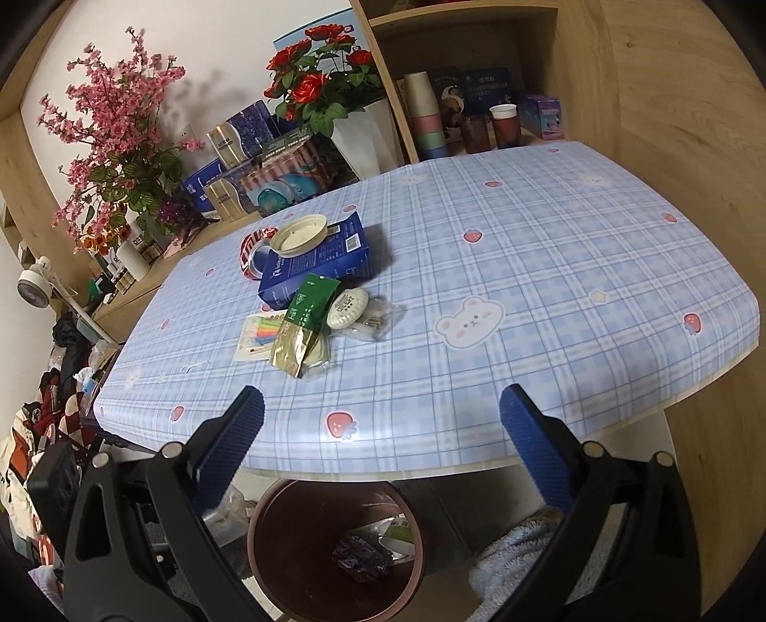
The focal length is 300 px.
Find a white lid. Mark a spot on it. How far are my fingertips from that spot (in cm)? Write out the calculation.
Where the fingertips would meet: at (385, 388), depth ≈ 12.9 cm
White lid: at (299, 233), depth ≈ 43.2 cm
Ahead = object depth − fingertip depth = 43.2 − 12.9 = 30.3 cm
Right of the fingertips ≈ -13.0 cm
Down from the fingertips ≈ -15.0 cm
Straight-line distance = √(ahead² + right² + down²) = √(30.3² + (-13.0)² + (-15.0)²) = 36.2 cm
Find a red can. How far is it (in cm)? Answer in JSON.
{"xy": [254, 248], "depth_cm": 42.9}
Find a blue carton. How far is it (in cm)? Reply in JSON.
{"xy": [321, 267], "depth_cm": 34.5}
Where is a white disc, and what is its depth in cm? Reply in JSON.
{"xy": [346, 301], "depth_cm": 30.5}
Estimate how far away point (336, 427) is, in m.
0.24
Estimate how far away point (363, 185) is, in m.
0.61
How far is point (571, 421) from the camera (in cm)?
18.1
